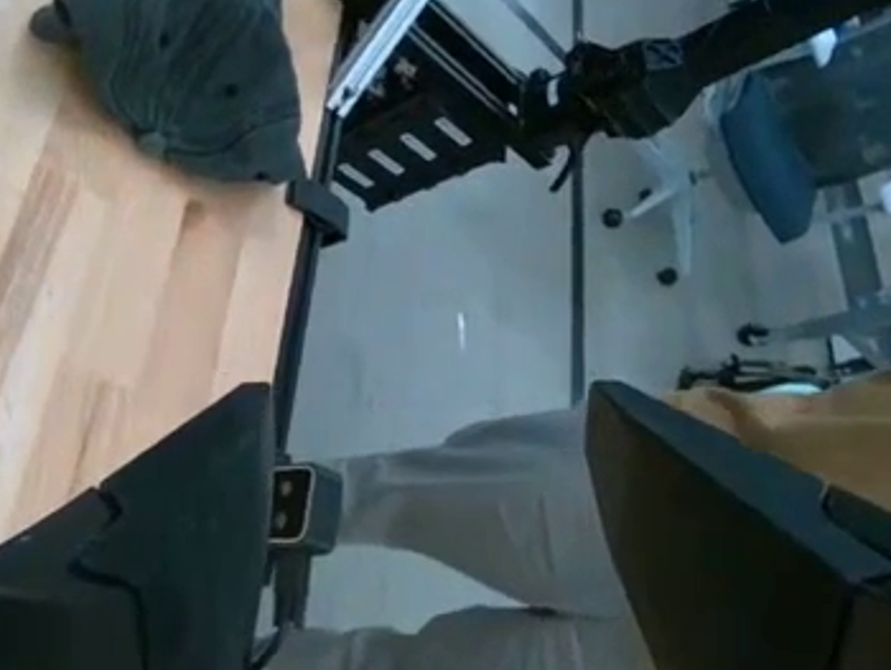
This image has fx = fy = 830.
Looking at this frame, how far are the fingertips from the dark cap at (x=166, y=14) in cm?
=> 43.6
